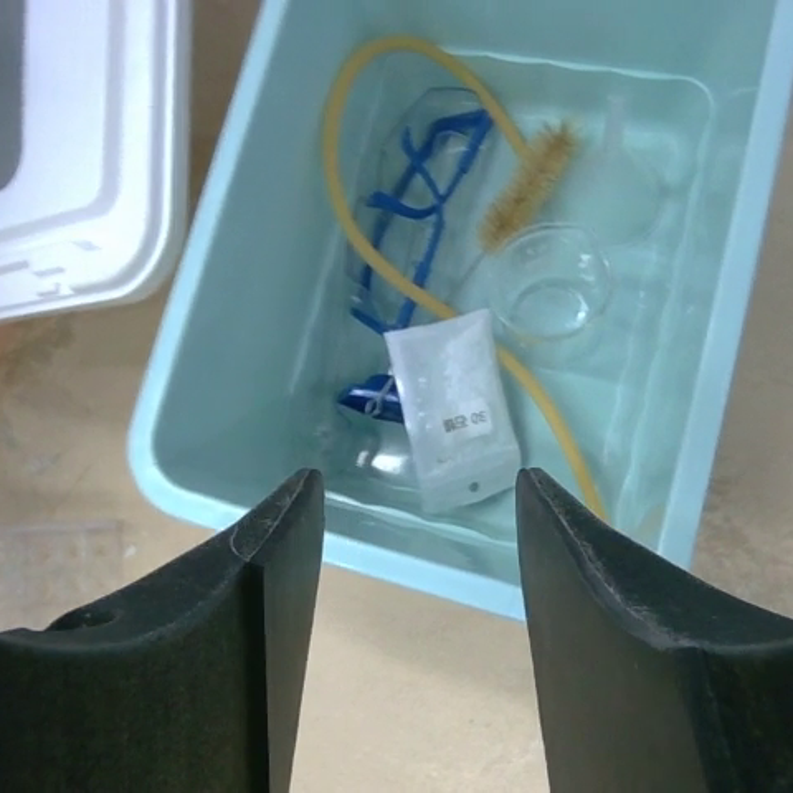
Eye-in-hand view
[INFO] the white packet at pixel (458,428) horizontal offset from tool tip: Right by 1.8 centimeters
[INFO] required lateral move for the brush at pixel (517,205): Right
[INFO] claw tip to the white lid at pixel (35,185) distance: 29.9 centimeters
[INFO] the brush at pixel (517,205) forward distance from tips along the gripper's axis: 26.4 centimeters
